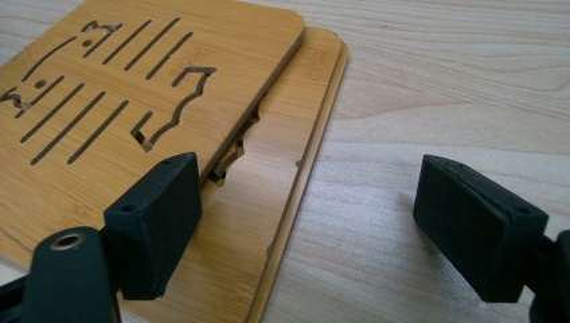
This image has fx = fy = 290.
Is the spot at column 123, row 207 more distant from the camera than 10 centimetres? no
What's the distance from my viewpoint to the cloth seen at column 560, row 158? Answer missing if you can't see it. missing
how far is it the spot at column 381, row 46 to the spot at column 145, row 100 11.5 centimetres
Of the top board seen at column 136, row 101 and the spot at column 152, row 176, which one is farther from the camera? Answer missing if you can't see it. the top board seen at column 136, row 101
